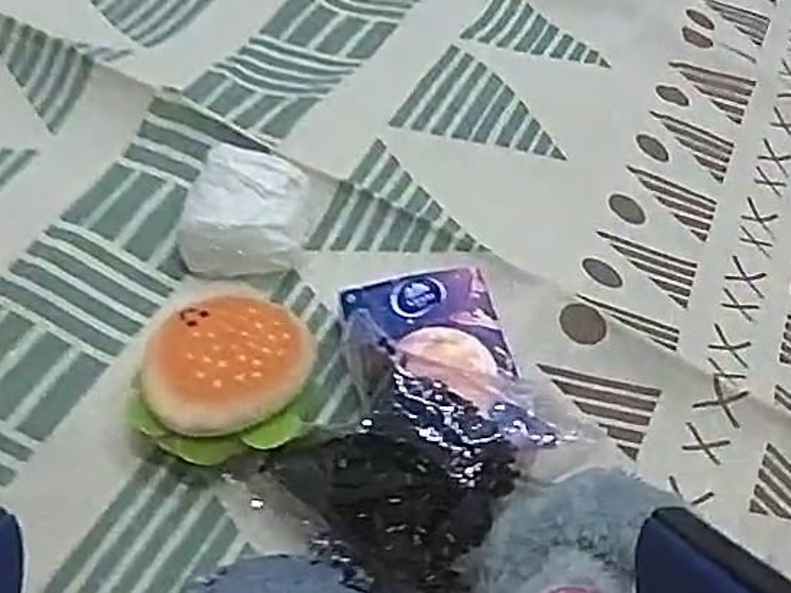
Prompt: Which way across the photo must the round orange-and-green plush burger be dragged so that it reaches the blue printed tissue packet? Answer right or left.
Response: right

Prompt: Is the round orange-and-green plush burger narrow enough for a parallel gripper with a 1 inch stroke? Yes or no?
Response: no

